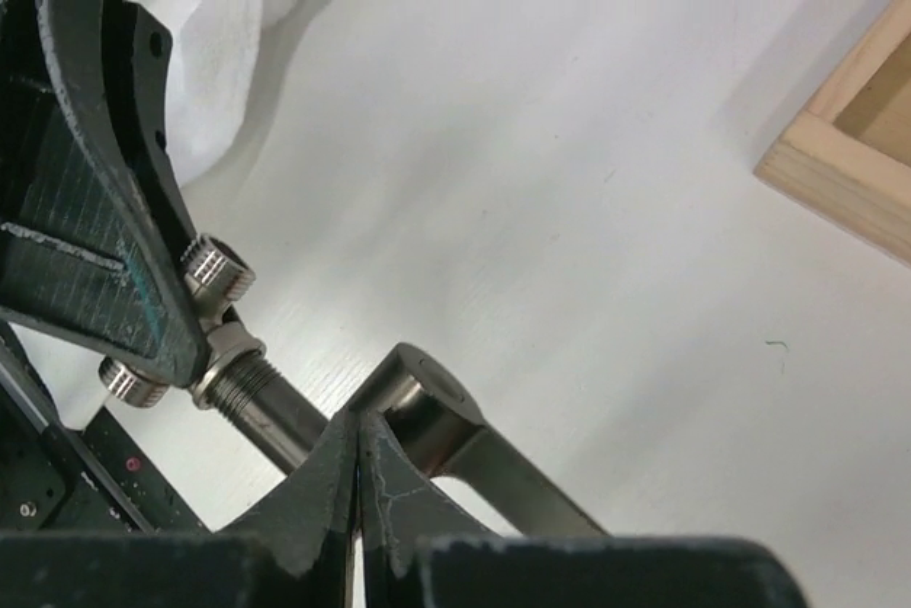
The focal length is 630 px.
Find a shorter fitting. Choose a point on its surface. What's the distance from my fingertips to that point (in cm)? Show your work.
Where the fingertips would meet: at (356, 422), depth ≈ 15.0 cm
Shorter fitting: at (132, 386), depth ≈ 17.4 cm
Ahead = object depth − fingertip depth = 17.4 − 15.0 = 2.4 cm
Right of the fingertips ≈ -6.2 cm
Down from the fingertips ≈ -0.7 cm
Total distance = √(ahead² + right² + down²) = √(2.4² + (-6.2)² + (-0.7)²) = 6.7 cm
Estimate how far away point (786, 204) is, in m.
0.318
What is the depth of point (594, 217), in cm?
34.8
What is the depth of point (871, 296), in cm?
30.4
